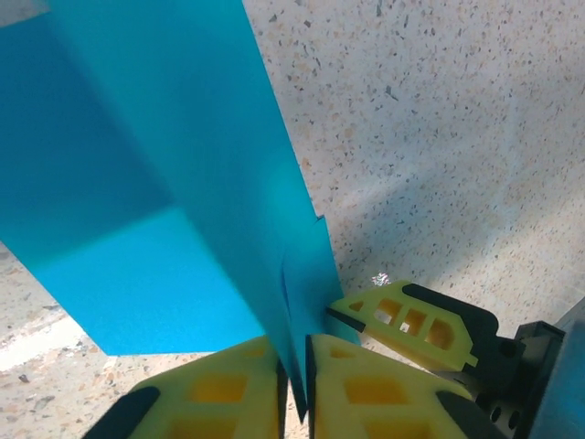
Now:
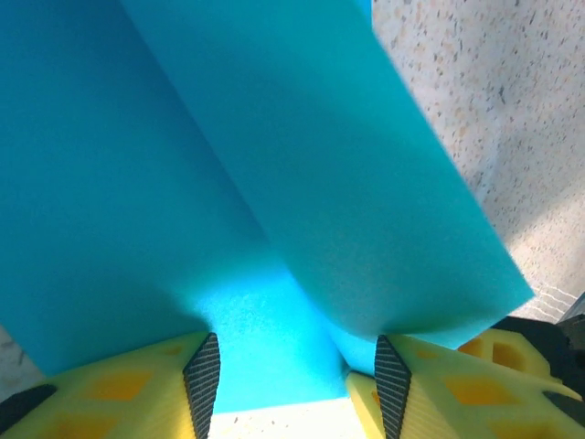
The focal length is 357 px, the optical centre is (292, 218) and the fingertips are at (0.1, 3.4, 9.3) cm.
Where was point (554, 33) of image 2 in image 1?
[443, 28]
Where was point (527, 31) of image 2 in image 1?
[404, 33]
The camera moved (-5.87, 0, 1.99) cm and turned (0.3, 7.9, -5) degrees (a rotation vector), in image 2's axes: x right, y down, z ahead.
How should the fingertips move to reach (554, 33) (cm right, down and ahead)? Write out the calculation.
In image 1: (443, 28)
Lens distortion: small
Without the rotation = (443, 28) rotated by (-0.3, -7.9, 5) degrees = (402, 51)
Disparity in x = 402 - 554 = -152 px
Pixels from centre = 402 - 292 = 110 px
Depth = (focal length * move right - pixels from centre * move ahead) / disparity = (357 * (-5.87) - 110 * 1.99) / (-152) = (-2095.59 - 218.9) / (-152) = -2314.49 / (-152) = 15.2 cm
Right of the camera: about 11.3 cm
Down from the camera: about -7.9 cm
Offset = (right, down, depth) - fingertips = (11.3, -7.9, 15.2) - (0.1, 3.4, 9.3) = (11.2, -11.3, 5.9) cm
Between the fingers? no
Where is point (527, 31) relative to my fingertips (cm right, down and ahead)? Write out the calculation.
In image 1: (404, 33)
Lens distortion: small
Without the rotation = (404, 33) rotated by (-0.3, -7.9, 5) degrees = (367, 50)
Disparity in x = 367 - 527 = -160 px
Pixels from centre = 367 - 292 = 75 px
Depth = (focal length * move right - pixels from centre * move ahead) / disparity = (357 * (-5.87) - 75 * 1.99) / (-160) = (-2095.59 - 149.25) / (-160) = -2244.84 / (-160) = 14.0 cm
Right of the camera: about 9.3 cm
Down from the camera: about -7.4 cm
Offset = (right, down, depth) - fingertips = (9.3, -7.4, 14.0) - (0.1, 3.4, 9.3) = (9.2, -10.8, 4.7) cm
Between the fingers? no
